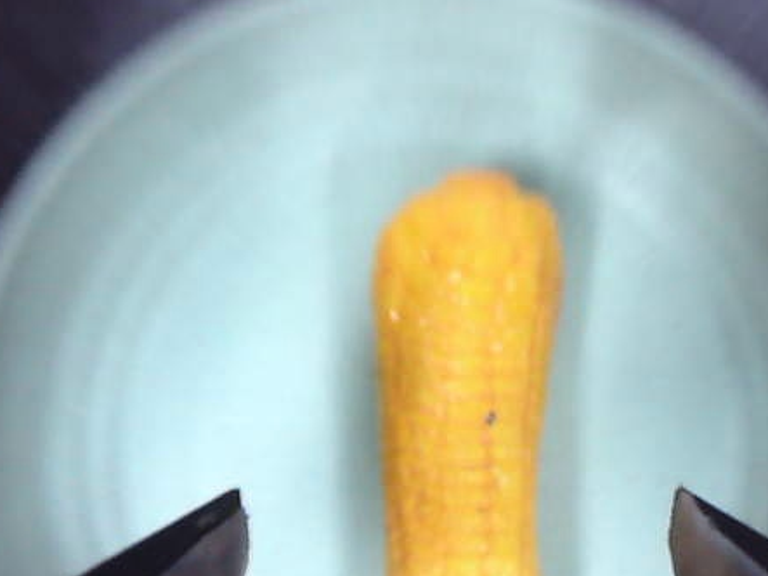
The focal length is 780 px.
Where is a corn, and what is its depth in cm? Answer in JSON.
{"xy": [458, 528], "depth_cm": 15.5}
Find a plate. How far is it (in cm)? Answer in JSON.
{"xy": [120, 342], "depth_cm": 18.8}
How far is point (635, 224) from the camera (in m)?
0.188
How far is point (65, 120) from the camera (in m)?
0.196
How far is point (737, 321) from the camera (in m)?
0.186
